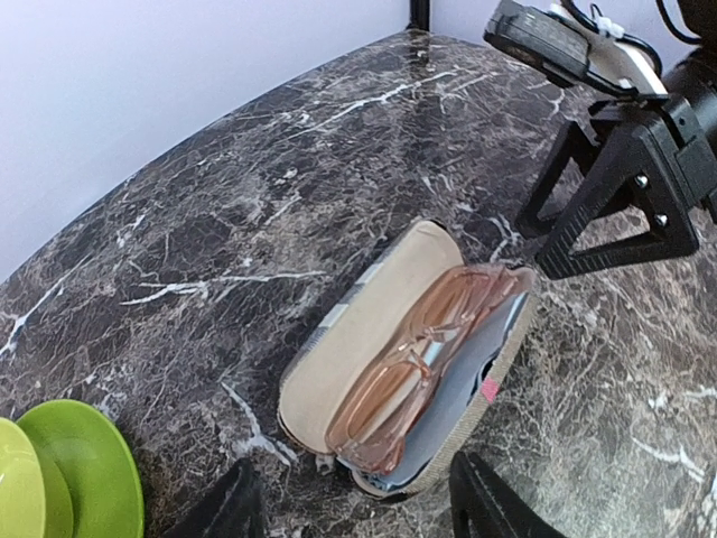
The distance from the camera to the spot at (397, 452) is 16.5 centimeters.
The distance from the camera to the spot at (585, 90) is 44.7 centimeters.
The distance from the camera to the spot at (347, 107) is 43.0 centimeters.
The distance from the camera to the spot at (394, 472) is 15.6 centimeters.
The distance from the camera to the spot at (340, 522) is 17.6 centimeters.
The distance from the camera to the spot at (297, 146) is 38.6 centimeters.
